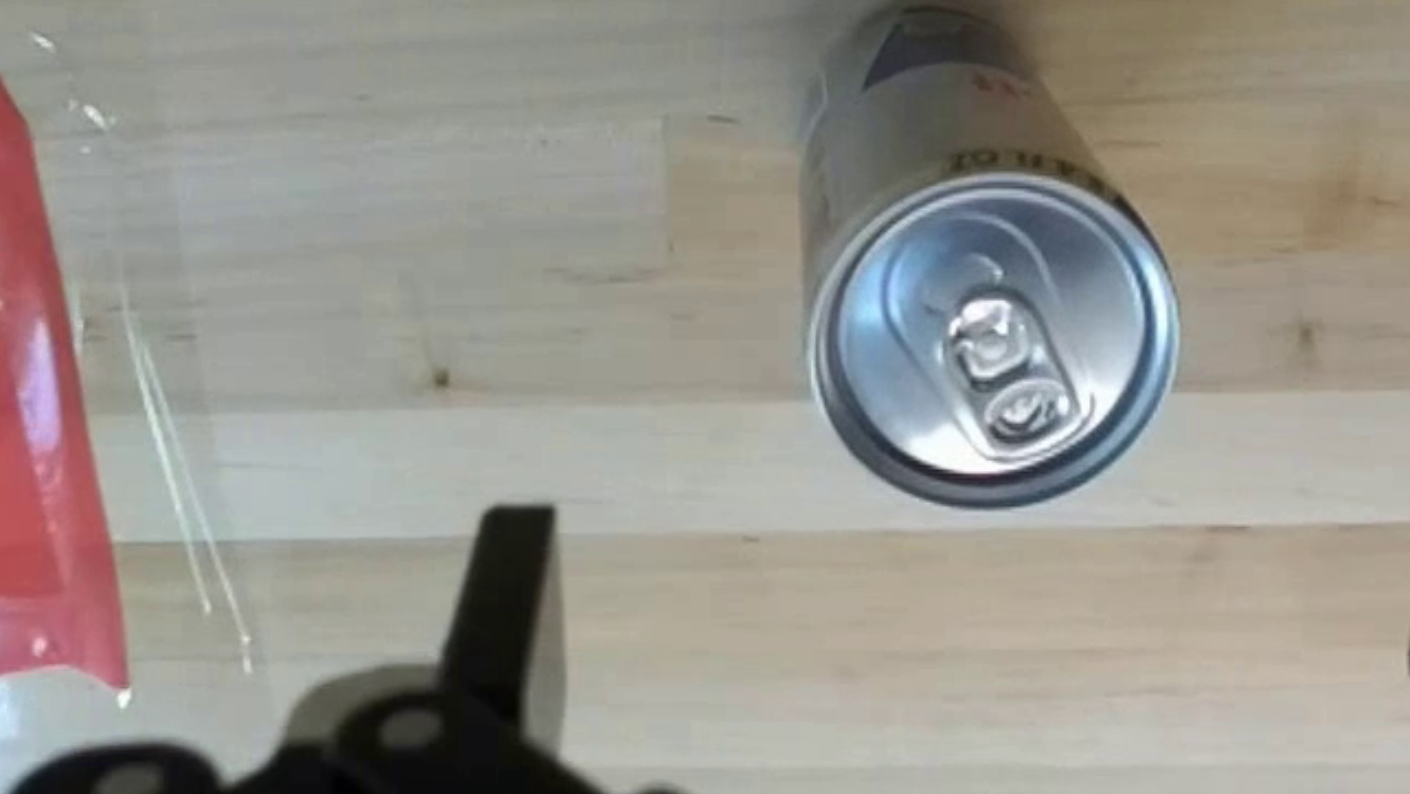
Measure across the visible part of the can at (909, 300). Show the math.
Real span ~ 4.9 cm
Opposite edges: (809, 373), (1095, 166)
Apparent span = sqrt((1095 - 809)**2 + (373 - 166)**2) = 353 px
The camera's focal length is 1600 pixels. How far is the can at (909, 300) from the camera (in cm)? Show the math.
Depth = focal length * real span / apparent span = 1600 * 4.9 / 353 = 22.2 cm
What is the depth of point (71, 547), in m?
0.40
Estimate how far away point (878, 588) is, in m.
0.39
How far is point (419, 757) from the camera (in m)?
0.11
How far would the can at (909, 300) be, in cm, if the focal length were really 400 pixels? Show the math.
Depth = focal length * real span / apparent span = 400 * 4.9 / 353 = 5.6 cm
